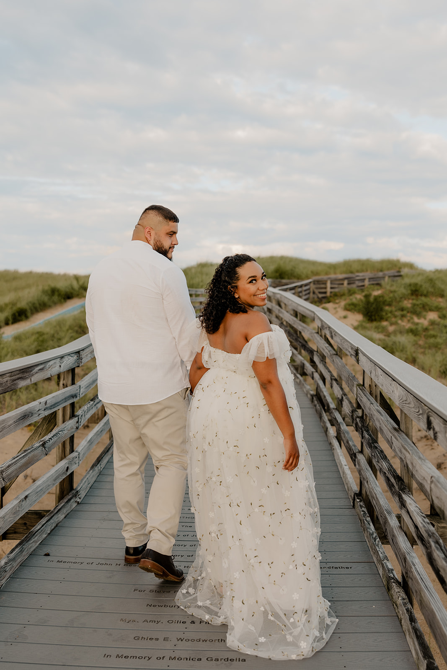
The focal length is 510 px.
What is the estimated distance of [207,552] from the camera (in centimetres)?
270

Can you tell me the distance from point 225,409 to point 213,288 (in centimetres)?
62

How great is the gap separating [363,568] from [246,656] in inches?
42.2

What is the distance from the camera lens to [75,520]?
3871 millimetres

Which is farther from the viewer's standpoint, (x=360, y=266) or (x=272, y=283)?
(x=360, y=266)

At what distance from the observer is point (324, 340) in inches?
222

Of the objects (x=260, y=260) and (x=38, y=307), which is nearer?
(x=38, y=307)

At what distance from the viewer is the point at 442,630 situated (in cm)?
187

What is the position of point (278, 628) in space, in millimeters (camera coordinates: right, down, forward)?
(260, 1389, 2430)

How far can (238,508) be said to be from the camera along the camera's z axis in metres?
2.55

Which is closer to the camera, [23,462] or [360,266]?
[23,462]

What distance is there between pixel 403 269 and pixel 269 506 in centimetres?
3695

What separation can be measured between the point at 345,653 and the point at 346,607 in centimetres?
37

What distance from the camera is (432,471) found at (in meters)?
2.07

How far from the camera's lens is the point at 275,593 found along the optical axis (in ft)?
8.10

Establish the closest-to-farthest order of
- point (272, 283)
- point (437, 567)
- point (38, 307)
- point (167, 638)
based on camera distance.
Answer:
point (437, 567)
point (167, 638)
point (38, 307)
point (272, 283)

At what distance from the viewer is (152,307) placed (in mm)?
2861

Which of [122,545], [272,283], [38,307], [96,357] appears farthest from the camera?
[272,283]

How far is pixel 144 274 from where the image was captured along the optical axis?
2.86 m

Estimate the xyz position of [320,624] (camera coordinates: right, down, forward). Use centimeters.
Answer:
(47, 142, 251)

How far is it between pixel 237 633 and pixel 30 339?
42.5 ft

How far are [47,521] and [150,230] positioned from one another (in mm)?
2147

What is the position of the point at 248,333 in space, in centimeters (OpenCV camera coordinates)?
(12, -1, 250)
